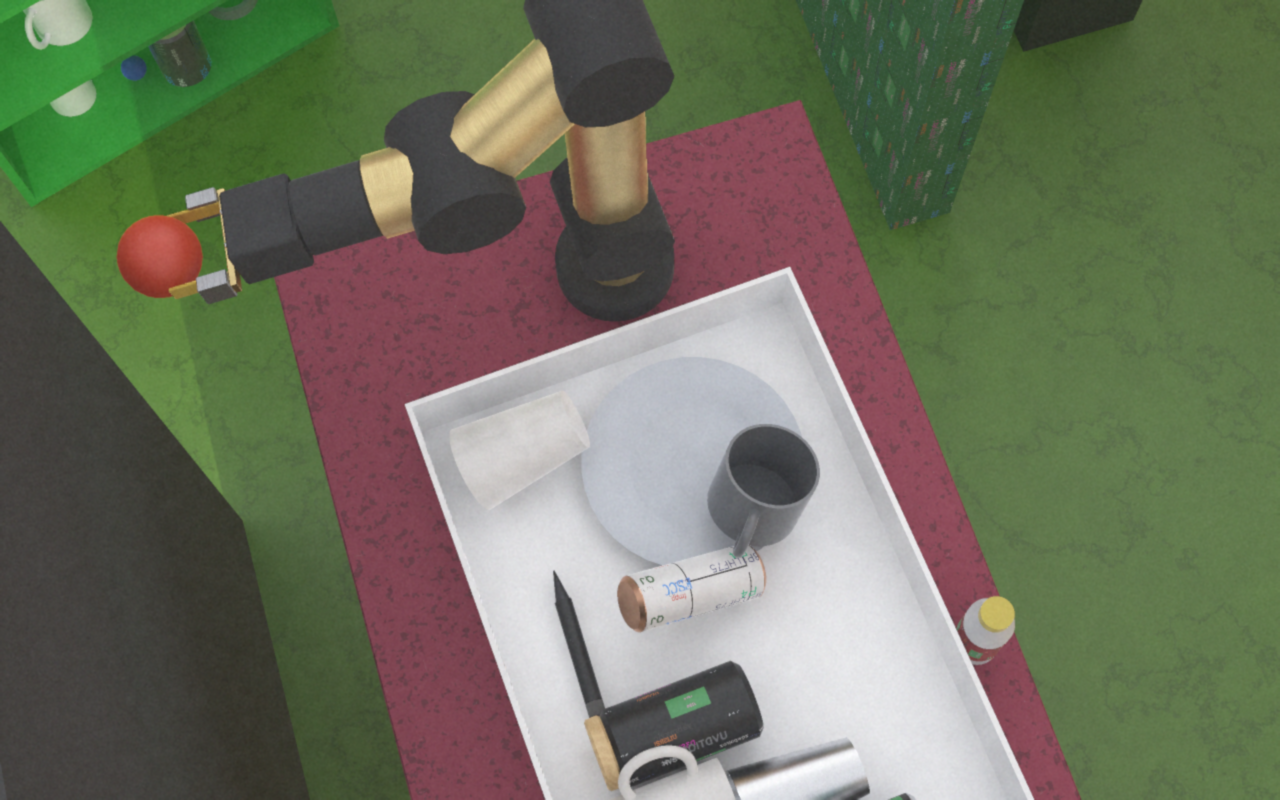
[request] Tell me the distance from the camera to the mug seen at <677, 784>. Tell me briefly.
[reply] The depth of the mug seen at <677, 784> is 150 cm.
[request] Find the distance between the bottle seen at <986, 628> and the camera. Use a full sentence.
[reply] The camera's distance to the bottle seen at <986, 628> comes out to 151 cm.
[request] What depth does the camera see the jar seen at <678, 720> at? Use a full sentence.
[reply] In camera coordinates, the jar seen at <678, 720> has a depth of 151 cm.
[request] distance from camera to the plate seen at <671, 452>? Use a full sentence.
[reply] In camera coordinates, the plate seen at <671, 452> has a depth of 167 cm.
